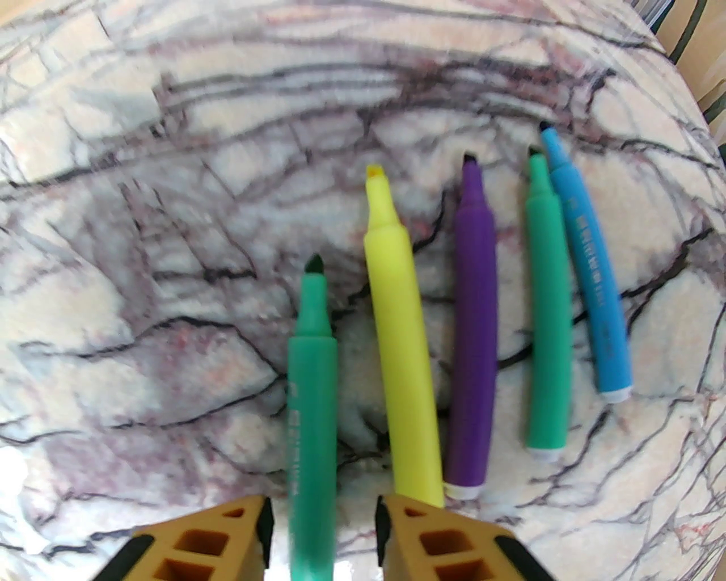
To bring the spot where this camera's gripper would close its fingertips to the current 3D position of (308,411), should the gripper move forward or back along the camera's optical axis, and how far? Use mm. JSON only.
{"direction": "forward", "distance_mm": 18}

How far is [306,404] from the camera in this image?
10.8cm

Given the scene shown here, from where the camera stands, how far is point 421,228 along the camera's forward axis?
0.132m

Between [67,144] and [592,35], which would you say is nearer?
[67,144]

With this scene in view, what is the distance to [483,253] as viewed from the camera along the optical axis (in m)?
0.117

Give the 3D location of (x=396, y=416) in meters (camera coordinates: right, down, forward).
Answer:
(0.021, 0.037, 0.109)

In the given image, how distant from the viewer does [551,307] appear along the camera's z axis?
0.377ft

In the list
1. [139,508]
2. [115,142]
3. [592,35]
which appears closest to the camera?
[139,508]

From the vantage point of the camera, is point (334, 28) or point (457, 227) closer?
point (457, 227)

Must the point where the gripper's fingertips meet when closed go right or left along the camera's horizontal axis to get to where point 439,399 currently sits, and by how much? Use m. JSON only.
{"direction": "right", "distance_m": 0.036}

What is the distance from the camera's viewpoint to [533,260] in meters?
0.124

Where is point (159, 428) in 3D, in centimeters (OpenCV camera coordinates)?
(-5.8, 4.7, 11.8)

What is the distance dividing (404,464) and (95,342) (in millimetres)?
117

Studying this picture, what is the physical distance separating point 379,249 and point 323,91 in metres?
0.076

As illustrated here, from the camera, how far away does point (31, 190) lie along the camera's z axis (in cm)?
13.4

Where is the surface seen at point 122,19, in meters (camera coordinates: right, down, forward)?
(-0.126, -0.169, 0.157)

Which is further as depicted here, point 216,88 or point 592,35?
point 592,35

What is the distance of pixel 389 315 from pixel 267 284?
4.2 centimetres

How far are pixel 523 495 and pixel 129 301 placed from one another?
165 millimetres

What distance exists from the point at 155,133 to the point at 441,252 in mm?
125

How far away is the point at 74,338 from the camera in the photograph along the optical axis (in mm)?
123

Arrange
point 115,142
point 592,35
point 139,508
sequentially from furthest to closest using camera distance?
point 592,35 → point 115,142 → point 139,508

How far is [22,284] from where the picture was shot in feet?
0.413

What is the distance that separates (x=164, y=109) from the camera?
14.1cm

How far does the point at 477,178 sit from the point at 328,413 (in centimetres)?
9.6

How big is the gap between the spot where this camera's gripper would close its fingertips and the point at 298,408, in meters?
0.026

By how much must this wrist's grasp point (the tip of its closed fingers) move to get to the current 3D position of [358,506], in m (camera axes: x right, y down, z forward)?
(0.009, 0.023, 0.024)
